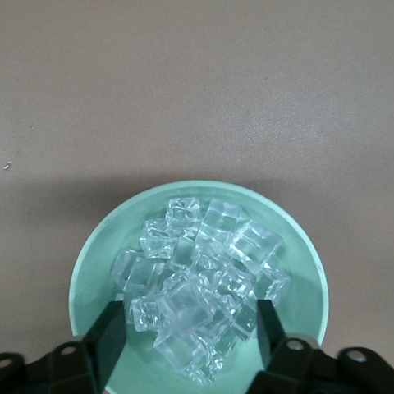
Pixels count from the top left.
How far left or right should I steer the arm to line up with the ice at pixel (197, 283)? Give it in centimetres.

right by 0.3

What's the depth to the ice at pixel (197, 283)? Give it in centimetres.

18.4

